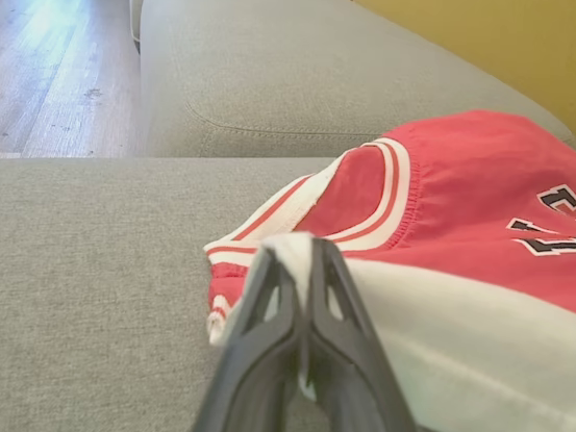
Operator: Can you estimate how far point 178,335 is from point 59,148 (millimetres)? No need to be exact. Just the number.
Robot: 1063
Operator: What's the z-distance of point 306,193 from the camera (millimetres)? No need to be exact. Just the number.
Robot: 279
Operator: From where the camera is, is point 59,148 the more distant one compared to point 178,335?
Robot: Yes
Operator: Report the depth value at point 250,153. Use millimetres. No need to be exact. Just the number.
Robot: 552
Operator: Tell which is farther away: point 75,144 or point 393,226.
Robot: point 75,144
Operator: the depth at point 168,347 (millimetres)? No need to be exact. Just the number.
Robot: 198
